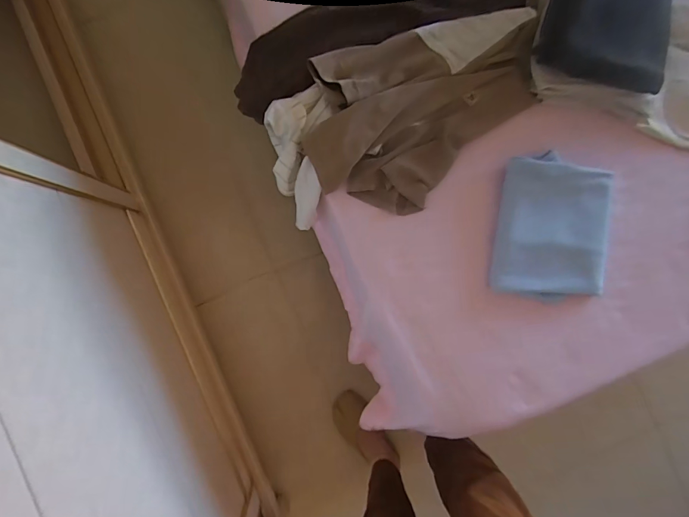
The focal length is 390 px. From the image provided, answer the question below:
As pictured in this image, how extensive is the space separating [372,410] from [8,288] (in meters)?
0.600

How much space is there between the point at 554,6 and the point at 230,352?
0.969 meters

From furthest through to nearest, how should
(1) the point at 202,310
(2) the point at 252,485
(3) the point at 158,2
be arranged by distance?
1. (3) the point at 158,2
2. (1) the point at 202,310
3. (2) the point at 252,485

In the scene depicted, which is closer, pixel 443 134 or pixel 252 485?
pixel 443 134

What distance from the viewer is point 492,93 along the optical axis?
57.5 centimetres

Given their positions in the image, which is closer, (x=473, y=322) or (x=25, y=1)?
(x=473, y=322)

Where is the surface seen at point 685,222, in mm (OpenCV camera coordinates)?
(522, -56, 596)

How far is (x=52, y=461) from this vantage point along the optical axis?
41.0 cm

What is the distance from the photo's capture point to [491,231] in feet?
1.922

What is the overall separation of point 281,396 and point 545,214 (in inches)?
31.88

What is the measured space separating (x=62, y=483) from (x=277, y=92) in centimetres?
54.3

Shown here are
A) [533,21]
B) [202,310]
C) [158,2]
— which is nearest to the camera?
[533,21]

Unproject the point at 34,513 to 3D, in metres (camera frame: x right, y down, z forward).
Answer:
(-0.289, 0.238, 0.366)

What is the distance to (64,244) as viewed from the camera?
56.9 centimetres

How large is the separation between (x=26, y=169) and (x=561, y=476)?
153.4 centimetres

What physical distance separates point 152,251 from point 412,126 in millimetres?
618

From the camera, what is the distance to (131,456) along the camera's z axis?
0.523 metres

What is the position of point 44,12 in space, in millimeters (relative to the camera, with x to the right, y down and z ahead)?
(-711, -582, 907)

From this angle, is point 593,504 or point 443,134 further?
point 593,504

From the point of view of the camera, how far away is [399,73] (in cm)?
56.0

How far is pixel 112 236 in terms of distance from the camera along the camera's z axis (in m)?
0.734

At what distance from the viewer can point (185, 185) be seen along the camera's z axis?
98.4 cm

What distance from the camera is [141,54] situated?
1.015 m
